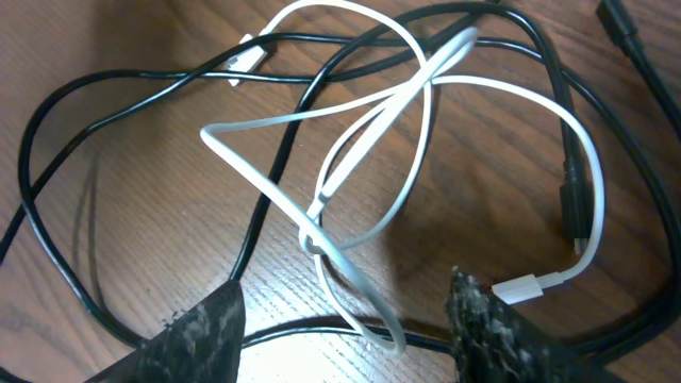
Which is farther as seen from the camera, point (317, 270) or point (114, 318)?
point (114, 318)

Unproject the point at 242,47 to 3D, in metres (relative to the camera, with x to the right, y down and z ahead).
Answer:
(-0.051, -0.077, 0.186)

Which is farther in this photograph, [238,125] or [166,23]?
[166,23]

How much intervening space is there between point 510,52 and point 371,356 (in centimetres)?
15.1

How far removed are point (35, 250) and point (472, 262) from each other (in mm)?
256

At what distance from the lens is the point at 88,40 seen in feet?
0.77

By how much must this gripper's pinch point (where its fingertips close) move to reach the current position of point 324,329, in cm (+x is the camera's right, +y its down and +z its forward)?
(-0.6, 2.8, 6.1)

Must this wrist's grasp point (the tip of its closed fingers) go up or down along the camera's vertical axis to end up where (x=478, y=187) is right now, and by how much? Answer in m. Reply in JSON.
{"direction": "up", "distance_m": 0.036}

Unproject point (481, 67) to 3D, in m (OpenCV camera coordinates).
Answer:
(0.067, -0.057, 0.160)

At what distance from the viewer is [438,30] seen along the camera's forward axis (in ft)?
0.55

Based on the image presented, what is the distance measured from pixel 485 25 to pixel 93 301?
254 millimetres

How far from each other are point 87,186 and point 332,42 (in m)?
0.17

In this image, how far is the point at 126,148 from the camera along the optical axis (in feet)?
0.68

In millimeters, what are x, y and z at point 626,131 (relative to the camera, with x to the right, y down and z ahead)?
(117, -24, 138)

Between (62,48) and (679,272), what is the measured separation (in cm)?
36.4

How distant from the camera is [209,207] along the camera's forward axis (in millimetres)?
186

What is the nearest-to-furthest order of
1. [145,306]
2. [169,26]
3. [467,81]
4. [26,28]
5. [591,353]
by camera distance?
[591,353] → [467,81] → [145,306] → [169,26] → [26,28]

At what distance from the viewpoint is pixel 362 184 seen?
165mm

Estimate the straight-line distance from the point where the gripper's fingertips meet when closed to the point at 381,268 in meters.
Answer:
0.06

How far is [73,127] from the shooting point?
0.22 meters

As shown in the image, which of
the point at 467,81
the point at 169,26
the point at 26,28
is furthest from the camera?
the point at 26,28

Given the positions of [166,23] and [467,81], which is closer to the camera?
[467,81]

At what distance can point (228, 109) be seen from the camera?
193 millimetres

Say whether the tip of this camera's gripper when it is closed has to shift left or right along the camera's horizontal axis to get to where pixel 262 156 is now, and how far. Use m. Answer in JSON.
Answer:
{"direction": "left", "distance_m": 0.039}

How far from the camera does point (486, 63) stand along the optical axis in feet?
0.52

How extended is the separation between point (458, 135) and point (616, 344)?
100 millimetres

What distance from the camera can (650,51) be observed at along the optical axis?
14.3 centimetres
